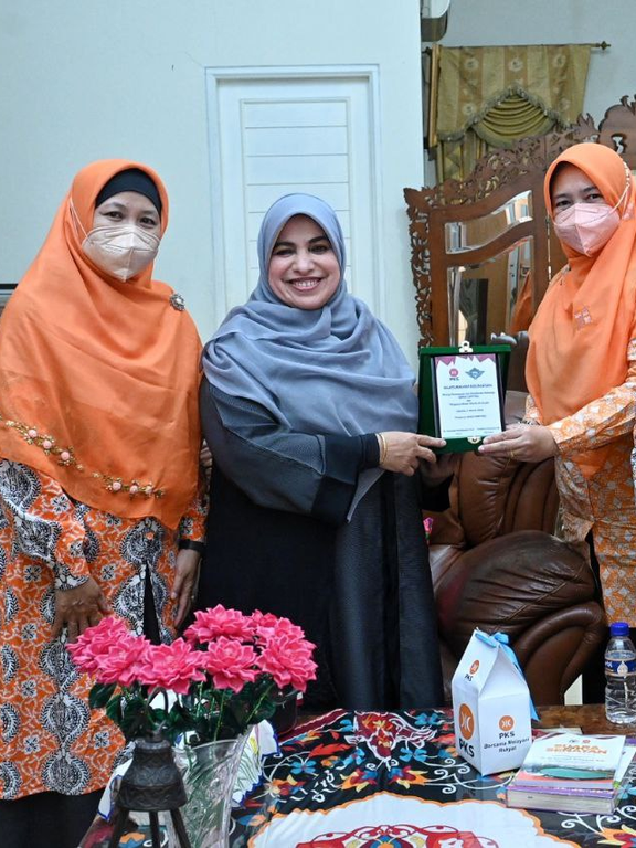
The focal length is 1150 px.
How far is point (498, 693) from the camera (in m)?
1.69
